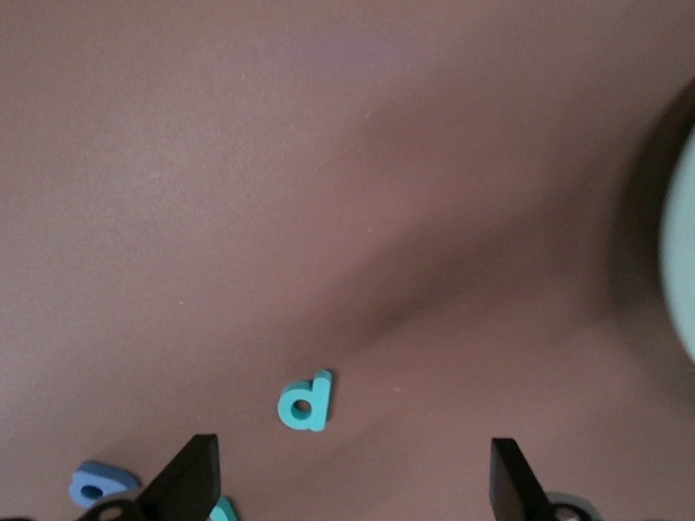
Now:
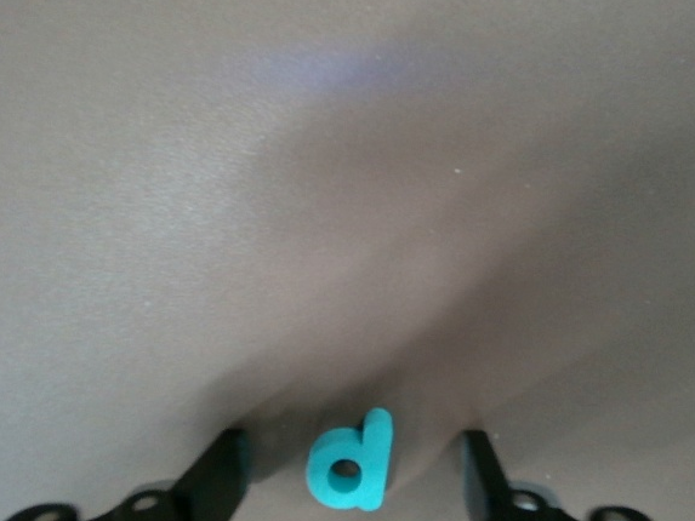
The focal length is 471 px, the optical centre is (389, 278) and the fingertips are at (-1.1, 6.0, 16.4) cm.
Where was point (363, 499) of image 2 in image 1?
[312, 424]
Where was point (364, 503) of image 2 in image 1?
[313, 427]
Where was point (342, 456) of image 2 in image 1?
[300, 397]
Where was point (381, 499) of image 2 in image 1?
[324, 425]
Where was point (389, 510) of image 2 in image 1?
[330, 432]
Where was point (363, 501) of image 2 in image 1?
[312, 425]
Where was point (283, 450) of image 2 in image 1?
[263, 388]
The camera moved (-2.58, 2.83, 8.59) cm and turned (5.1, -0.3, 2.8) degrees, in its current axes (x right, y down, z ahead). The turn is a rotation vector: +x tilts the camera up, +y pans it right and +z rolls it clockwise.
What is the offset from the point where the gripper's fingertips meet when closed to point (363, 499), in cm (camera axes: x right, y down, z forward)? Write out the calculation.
Match in image 1: (312, 424)
Lens distortion: small
With the camera's turn undone = (312, 424) rotated by (-5.1, 0.3, -2.8) degrees = (321, 475)
Shift in x = 321 − 363 = -42 px
Pixels from centre = 321 − 389 = -68 px
Depth = (focal length × move right − pixels from centre × move ahead) ÷ shift = (471 × (-2.58) − (-68) × 8.59) ÷ (-42) = (-1215.18 − (-584.12)) ÷ (-42) = -631.06 ÷ (-42) = 15.0 cm
Right of the camera = (x − centre x) × depth ÷ focal length = (363 − 389) × 15.0 ÷ 471 = -0.8 cm
Down from the camera = (y − centre y) × depth ÷ focal length = (499 − 278) × 15.0 ÷ 471 = 7.0 cm
From the fingertips = (right, down, depth) − fingertips = (-0.8, 7.0, 15.0) − (-1.1, 6.0, 16.4) = (0.3, 1.0, -1.4) cm
Is that point where the fingertips would close? maybe
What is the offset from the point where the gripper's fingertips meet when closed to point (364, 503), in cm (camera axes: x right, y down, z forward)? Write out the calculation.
Match in image 1: (313, 427)
Lens distortion: small
With the camera's turn undone = (313, 427) rotated by (-5.1, 0.3, -2.8) degrees = (322, 478)
Shift in x = 322 − 364 = -42 px
Pixels from centre = 322 − 389 = -67 px
Depth = (focal length × move right − pixels from centre × move ahead) ÷ shift = (471 × (-2.58) − (-67) × 8.59) ÷ (-42) = (-1215.18 − (-575.53)) ÷ (-42) = -639.65 ÷ (-42) = 15.2 cm
Right of the camera = (x − centre x) × depth ÷ focal length = (364 − 389) × 15.2 ÷ 471 = -0.8 cm
Down from the camera = (y − centre y) × depth ÷ focal length = (503 − 278) × 15.2 ÷ 471 = 7.3 cm
From the fingertips = (right, down, depth) − fingertips = (-0.8, 7.3, 15.2) − (-1.1, 6.0, 16.4) = (0.3, 1.3, -1.2) cm
Is that point where the fingertips would close? maybe
